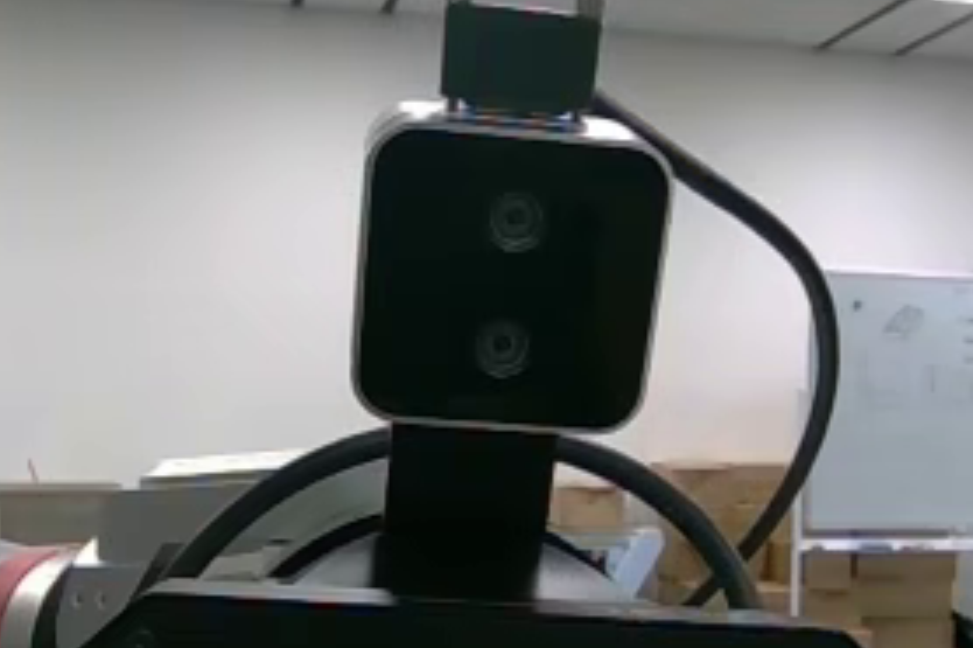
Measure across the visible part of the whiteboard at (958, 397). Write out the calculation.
True size ≈ 94.4 cm
Edges: (956, 532), (960, 273)
Size in pixels = √((960 − 956)² + (532 − 273)²) = 259 px
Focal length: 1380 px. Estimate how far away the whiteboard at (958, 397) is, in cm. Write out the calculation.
Depth = focal length × true size ÷ size in pixels = 1380 × 94.4 ÷ 259 = 503.0 cm
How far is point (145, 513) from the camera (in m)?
0.378
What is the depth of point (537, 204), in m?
0.179
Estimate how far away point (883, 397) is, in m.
4.959
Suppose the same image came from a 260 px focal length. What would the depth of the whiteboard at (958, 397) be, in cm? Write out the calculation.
Depth = focal length × true size ÷ size in pixels = 260 × 94.4 ÷ 259 = 94.8 cm
